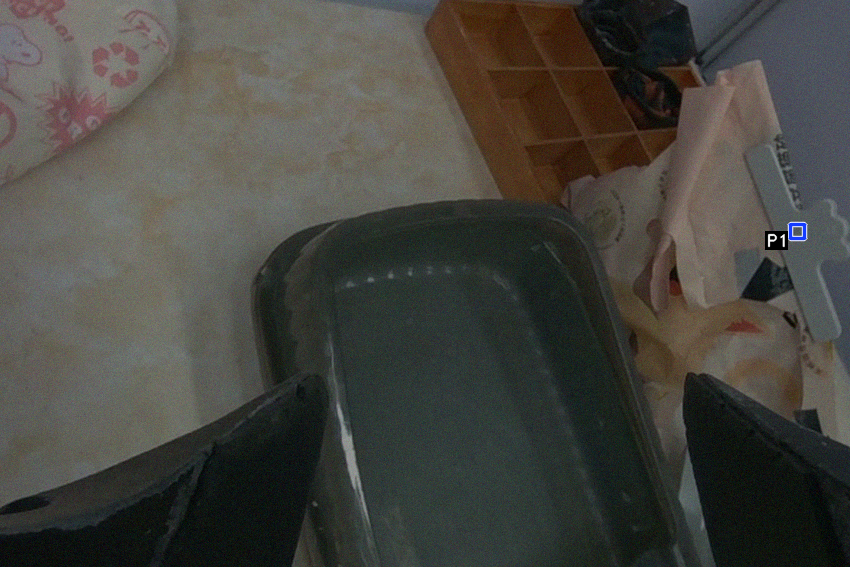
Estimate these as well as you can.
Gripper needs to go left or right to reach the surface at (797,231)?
right

